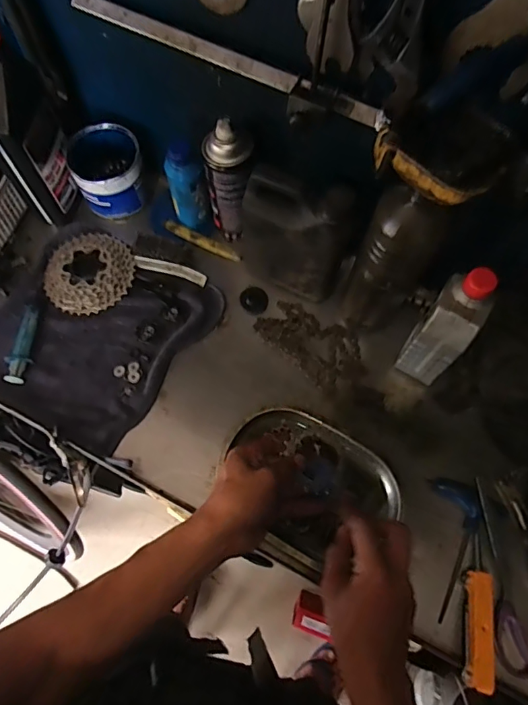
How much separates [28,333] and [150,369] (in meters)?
0.176

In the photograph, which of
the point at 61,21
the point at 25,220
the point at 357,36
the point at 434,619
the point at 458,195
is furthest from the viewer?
the point at 25,220

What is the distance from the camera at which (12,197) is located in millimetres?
687

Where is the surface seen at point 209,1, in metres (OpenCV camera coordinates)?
(-0.054, -0.347, 0.475)

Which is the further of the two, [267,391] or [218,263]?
[218,263]

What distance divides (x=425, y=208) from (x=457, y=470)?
1.044 feet

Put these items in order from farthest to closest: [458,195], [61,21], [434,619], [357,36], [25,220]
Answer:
[25,220], [61,21], [434,619], [357,36], [458,195]

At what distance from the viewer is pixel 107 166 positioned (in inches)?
28.73

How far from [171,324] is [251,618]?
3.121ft

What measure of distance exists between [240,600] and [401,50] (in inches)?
49.88

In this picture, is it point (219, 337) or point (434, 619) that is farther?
point (219, 337)

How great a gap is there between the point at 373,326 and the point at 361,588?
0.338m

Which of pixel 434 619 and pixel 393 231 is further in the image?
pixel 434 619

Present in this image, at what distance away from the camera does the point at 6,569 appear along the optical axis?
1.360 meters

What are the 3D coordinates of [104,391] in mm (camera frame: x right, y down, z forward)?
(-206, 50, 619)

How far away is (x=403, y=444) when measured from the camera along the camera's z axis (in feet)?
1.985

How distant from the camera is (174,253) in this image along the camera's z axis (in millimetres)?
691

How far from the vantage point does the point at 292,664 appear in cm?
120.0

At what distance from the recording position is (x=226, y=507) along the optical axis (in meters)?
0.433

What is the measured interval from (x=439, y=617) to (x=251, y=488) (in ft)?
0.900

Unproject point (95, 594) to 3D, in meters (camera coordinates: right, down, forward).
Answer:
(-0.137, 0.198, 0.393)

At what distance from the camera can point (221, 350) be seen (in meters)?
0.651

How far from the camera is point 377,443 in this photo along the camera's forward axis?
0.606 metres
